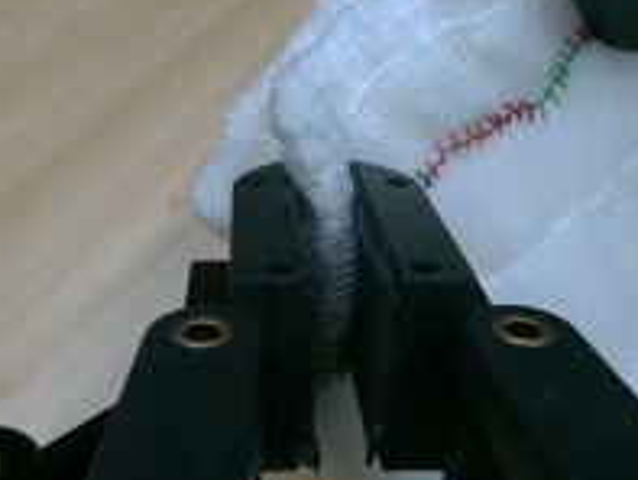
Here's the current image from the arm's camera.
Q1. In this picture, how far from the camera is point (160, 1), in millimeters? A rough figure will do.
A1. 237 mm.

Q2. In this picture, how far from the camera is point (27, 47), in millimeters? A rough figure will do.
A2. 224 mm.

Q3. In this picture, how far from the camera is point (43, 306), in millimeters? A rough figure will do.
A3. 176 mm.

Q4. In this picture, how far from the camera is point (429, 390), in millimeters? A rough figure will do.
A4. 83 mm.

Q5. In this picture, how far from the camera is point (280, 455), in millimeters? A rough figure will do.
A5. 85 mm.

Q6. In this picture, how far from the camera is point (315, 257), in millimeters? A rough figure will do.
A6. 99 mm.

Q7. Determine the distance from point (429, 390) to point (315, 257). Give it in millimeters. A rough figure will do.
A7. 26 mm.

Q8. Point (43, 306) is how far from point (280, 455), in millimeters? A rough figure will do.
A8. 113 mm.

